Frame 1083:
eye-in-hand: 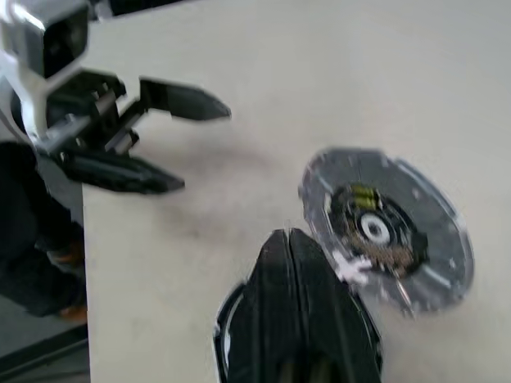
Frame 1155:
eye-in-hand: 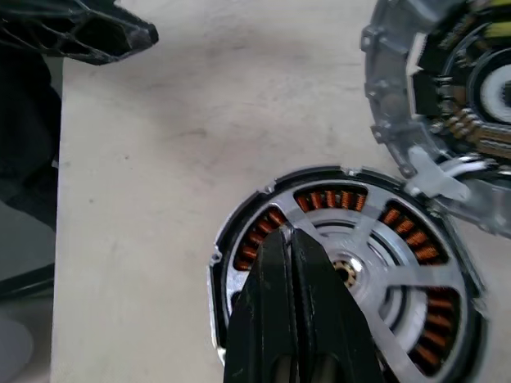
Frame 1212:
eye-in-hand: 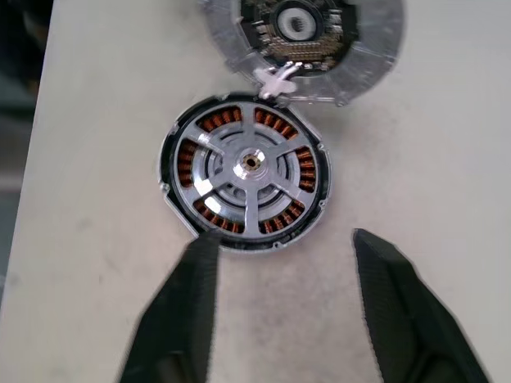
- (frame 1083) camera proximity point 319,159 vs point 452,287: point 452,287
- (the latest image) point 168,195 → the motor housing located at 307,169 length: 7.6 cm
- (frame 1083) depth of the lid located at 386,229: 14.3 cm
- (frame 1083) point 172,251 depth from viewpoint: 23.8 cm
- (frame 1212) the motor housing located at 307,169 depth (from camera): 17.8 cm
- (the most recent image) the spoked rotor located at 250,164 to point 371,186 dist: 7.2 cm
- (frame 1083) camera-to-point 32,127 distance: 19.9 cm
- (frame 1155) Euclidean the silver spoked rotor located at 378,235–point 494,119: 4.8 cm
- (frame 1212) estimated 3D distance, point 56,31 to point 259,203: 16.7 cm
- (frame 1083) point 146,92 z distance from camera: 25.3 cm
